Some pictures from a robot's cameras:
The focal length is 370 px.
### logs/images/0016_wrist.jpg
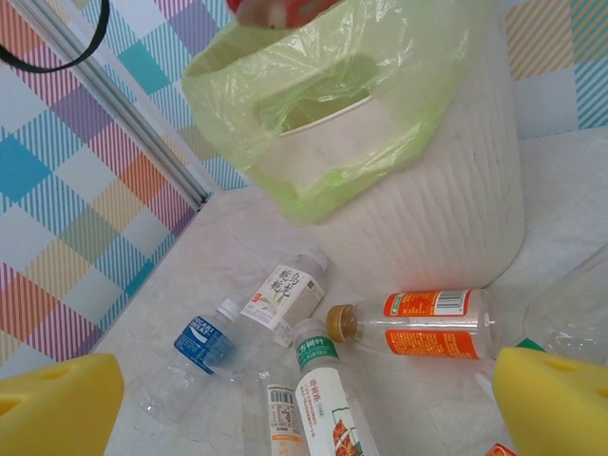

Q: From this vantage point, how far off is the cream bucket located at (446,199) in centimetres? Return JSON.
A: {"result_cm": 29.3}
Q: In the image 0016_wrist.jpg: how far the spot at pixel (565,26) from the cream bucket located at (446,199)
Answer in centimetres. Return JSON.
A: {"result_cm": 28.7}
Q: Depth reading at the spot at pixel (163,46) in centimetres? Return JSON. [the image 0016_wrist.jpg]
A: {"result_cm": 65.2}
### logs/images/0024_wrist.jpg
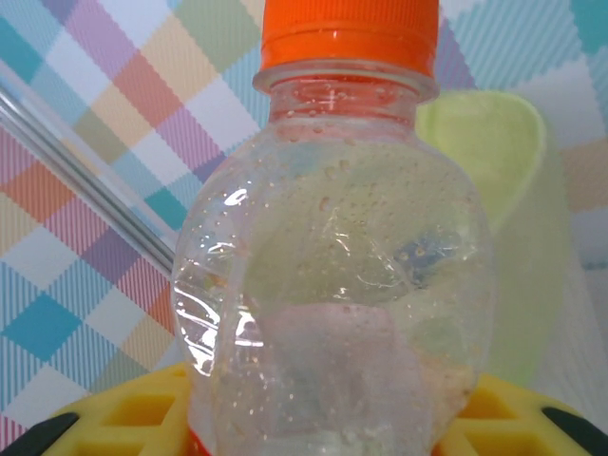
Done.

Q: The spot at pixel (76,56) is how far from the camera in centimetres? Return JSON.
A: {"result_cm": 54.9}
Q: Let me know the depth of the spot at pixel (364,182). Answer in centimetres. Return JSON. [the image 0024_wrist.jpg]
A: {"result_cm": 7.0}
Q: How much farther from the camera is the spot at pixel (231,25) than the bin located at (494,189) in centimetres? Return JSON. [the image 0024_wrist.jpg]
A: {"result_cm": 8.3}
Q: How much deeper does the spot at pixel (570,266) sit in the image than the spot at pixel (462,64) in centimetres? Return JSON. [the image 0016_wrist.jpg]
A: {"result_cm": 12.2}
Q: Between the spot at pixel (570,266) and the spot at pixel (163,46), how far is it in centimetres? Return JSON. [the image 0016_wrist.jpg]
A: {"result_cm": 68.2}
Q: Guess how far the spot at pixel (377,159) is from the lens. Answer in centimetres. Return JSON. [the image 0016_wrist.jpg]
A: {"result_cm": 24.8}
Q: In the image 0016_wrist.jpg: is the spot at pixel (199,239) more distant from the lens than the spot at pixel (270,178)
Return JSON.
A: {"result": true}
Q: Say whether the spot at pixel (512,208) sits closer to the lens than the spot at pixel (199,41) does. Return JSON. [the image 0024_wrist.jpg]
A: {"result": true}
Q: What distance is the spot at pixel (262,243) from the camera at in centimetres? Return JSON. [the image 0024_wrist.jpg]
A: {"result_cm": 6.6}
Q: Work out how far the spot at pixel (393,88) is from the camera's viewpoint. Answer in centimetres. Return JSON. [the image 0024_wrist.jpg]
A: {"result_cm": 7.5}
